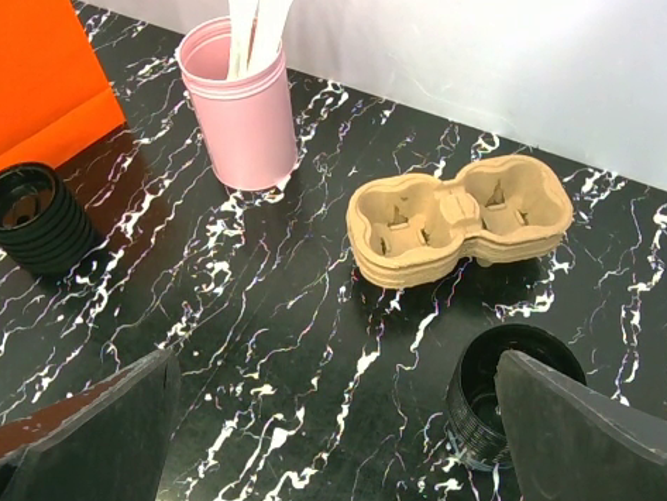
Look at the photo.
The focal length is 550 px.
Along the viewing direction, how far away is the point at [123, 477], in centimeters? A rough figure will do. 11
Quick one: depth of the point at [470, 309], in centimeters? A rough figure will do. 56
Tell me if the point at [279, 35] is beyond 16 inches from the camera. yep
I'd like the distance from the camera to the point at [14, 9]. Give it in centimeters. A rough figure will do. 56
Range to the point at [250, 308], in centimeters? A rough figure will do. 57
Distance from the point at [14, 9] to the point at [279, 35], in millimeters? 262
